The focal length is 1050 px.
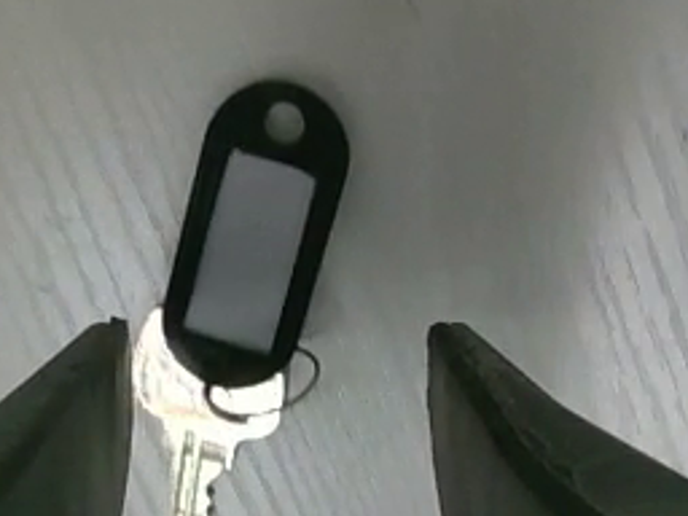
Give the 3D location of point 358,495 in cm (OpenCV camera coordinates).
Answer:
(0.2, 3.9, 17.4)

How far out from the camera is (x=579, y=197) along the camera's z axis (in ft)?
0.508

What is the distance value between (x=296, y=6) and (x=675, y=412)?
8.4cm

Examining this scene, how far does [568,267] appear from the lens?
158 millimetres

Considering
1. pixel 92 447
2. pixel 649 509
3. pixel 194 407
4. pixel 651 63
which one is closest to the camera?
pixel 649 509

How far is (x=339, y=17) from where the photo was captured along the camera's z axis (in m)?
0.150

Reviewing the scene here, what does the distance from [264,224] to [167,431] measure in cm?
4.0

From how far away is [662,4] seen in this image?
145 millimetres

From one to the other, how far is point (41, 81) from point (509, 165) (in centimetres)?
7.1

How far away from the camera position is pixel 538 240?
15.7 centimetres

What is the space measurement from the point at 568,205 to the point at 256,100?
0.048m

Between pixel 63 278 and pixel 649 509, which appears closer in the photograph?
pixel 649 509

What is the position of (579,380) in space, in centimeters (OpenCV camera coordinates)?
(3.6, 1.9, 16.4)

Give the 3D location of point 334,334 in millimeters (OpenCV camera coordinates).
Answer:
(-2, 12, 165)

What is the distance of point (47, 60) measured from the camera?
15.6 centimetres

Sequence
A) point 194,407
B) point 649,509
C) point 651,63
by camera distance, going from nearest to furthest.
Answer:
point 649,509, point 651,63, point 194,407

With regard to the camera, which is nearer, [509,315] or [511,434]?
[511,434]

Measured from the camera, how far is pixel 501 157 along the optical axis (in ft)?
0.505

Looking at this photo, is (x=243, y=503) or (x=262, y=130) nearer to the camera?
(x=262, y=130)

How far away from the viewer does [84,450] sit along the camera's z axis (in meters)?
0.111

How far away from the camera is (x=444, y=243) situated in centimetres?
15.9

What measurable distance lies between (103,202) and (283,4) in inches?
1.66

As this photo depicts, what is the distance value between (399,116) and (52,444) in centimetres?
7.6
